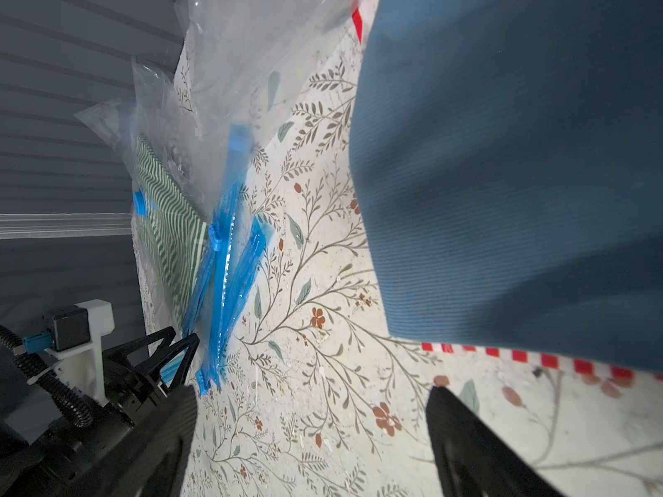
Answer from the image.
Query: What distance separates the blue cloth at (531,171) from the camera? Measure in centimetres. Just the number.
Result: 9.7
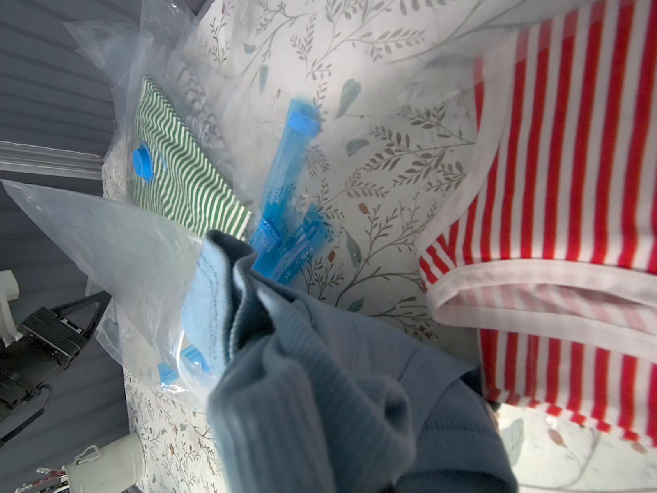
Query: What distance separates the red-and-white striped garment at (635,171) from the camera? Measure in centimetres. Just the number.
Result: 12.3
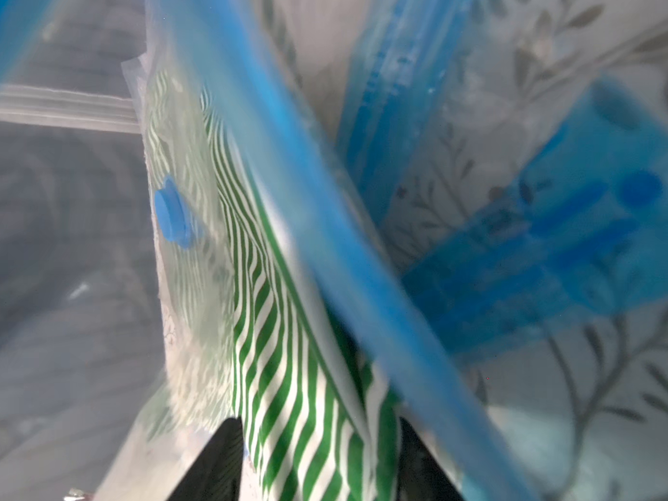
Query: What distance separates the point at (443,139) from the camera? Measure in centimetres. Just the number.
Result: 8.9
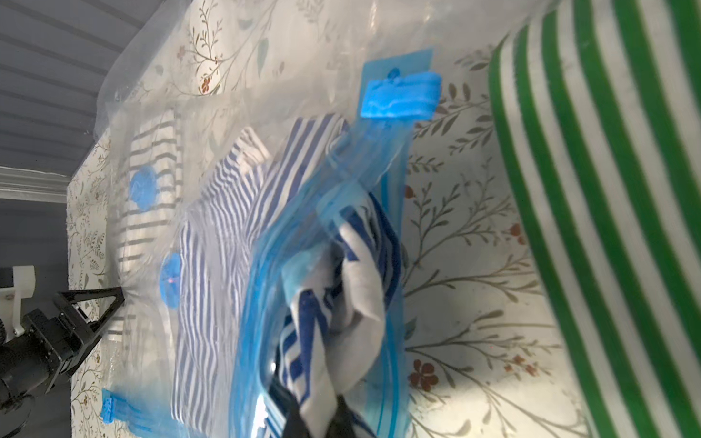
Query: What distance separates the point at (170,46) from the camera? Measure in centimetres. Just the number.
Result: 37.4
